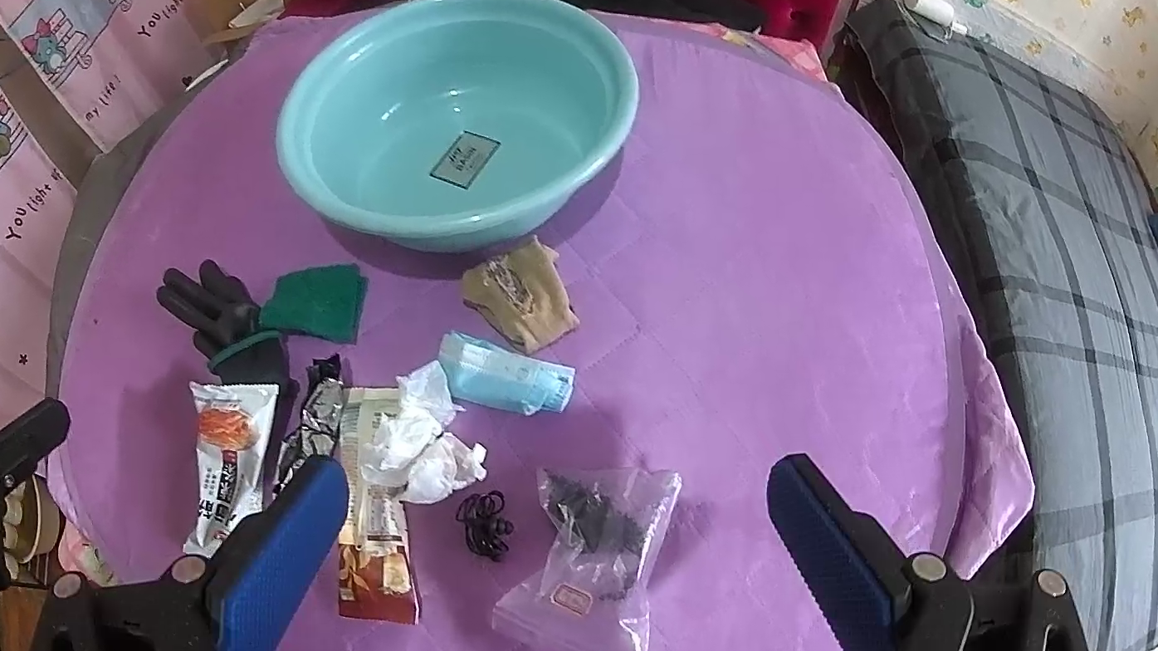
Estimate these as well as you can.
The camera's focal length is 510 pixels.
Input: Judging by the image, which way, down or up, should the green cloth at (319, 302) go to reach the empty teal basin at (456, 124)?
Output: Up.
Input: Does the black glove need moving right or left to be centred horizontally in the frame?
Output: Right.
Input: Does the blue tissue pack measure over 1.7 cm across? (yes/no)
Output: Yes.
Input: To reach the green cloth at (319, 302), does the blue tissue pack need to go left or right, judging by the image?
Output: Left.
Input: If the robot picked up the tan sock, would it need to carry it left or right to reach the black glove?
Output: Left.
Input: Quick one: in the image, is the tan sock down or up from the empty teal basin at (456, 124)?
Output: Down.
